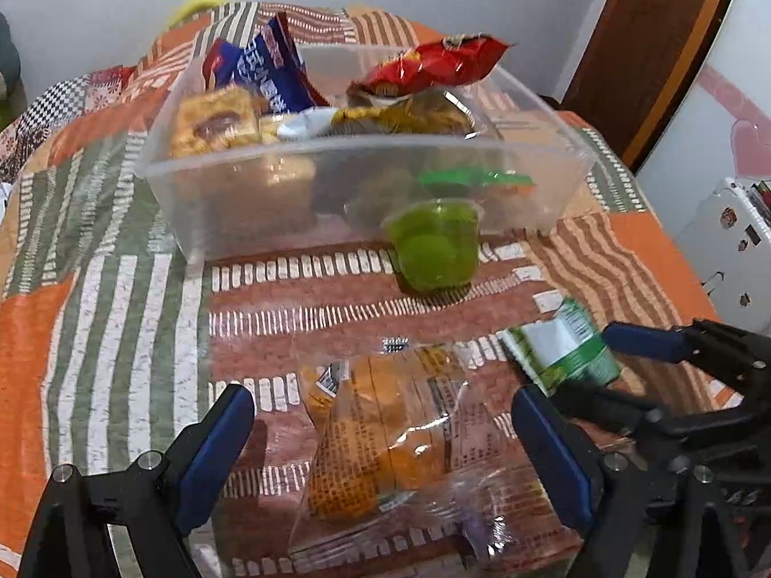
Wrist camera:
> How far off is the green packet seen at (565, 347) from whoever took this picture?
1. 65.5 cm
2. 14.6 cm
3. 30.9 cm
2
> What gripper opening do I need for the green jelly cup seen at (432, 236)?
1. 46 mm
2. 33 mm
1
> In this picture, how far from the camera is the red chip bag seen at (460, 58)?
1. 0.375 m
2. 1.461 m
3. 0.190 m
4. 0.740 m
3
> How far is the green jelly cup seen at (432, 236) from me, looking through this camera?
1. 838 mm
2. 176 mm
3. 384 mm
2
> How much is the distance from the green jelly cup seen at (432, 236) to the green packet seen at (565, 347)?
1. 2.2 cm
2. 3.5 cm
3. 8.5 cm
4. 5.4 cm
3
